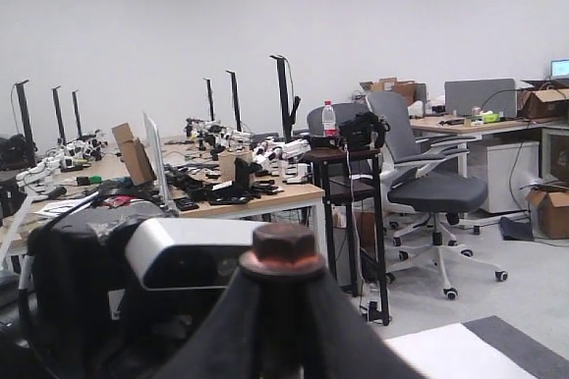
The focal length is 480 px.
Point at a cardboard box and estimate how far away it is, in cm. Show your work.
Position in the image: (542, 103)
Endpoints: (549, 89), (549, 117)
Apparent span = 117 - 89 = 28 px
Real span: about 19.5 cm
Depth = focal length * real span / apparent span = 480 * 19.5 / 28 = 334.3 cm
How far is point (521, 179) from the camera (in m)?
3.468
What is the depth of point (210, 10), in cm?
441.9
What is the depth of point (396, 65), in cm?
472.6
